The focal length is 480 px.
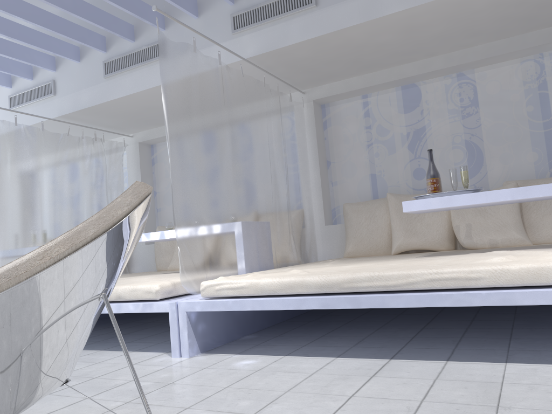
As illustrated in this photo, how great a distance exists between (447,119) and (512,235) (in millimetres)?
1196

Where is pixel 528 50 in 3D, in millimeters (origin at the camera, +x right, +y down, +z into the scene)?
(1958, -1210, 3706)

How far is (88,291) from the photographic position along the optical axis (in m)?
1.16

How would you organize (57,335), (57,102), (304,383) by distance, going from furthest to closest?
(57,102) > (304,383) > (57,335)

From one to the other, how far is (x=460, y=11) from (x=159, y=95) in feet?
8.40

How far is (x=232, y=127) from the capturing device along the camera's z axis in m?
3.31

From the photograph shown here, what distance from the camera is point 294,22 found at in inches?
137

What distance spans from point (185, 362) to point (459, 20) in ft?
9.38

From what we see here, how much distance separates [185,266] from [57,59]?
3169mm

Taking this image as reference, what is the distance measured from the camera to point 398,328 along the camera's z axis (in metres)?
2.87

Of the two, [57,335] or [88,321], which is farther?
[88,321]

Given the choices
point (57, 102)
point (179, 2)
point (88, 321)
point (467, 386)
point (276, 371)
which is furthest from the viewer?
point (57, 102)

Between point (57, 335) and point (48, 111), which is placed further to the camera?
point (48, 111)

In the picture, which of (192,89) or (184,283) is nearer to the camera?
(184,283)

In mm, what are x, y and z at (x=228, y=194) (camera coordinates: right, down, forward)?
(-321, -82, 3221)

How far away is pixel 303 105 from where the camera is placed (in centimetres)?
445

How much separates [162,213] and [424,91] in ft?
10.4

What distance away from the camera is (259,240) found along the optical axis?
348 centimetres

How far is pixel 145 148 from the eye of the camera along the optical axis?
5.59 metres

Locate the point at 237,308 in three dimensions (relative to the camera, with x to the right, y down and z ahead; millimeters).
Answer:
(-195, 515, 2424)

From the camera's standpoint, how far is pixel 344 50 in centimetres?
367

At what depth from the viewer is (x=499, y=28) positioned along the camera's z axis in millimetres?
3525

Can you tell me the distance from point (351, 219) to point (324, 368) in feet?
7.20
